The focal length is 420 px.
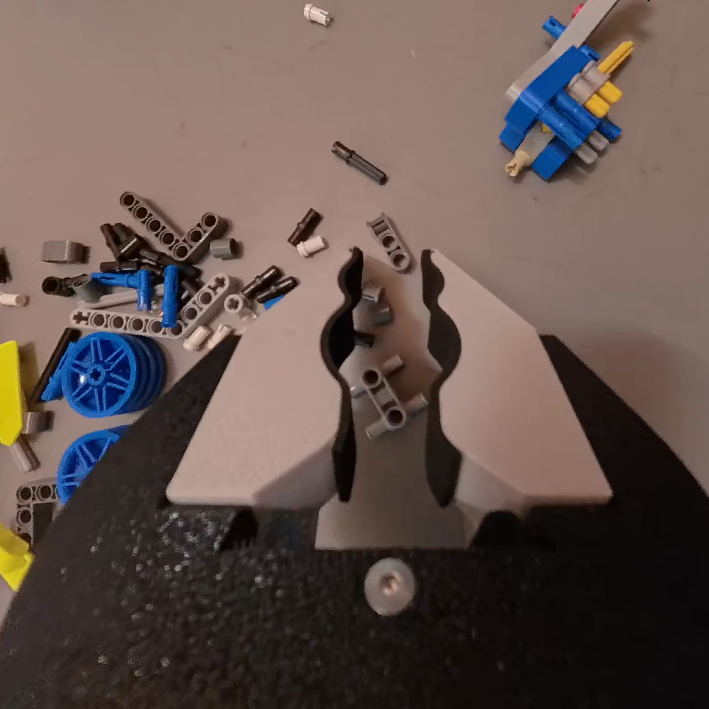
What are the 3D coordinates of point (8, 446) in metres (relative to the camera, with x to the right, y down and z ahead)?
(-0.129, 0.032, 0.178)

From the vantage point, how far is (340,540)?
0.528 ft

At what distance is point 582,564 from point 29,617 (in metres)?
0.069

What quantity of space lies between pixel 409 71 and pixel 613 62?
0.075 metres

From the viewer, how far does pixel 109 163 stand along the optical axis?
17.9cm

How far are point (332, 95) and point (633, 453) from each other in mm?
162

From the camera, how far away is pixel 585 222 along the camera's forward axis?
141 millimetres

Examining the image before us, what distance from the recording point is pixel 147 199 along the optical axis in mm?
176

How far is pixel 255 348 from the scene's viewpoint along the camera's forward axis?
0.095 meters

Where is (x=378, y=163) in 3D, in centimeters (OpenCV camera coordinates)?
(1.0, -7.6, 15.6)

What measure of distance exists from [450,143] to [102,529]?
6.03 inches

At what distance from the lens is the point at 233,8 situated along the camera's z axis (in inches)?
6.61

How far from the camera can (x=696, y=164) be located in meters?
0.132

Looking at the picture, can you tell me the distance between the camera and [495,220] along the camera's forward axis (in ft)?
0.484

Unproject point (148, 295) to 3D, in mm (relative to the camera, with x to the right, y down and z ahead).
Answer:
(-77, -24, 167)

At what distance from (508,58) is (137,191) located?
0.161 m

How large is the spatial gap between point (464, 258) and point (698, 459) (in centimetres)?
10.3

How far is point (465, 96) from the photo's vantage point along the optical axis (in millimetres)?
149
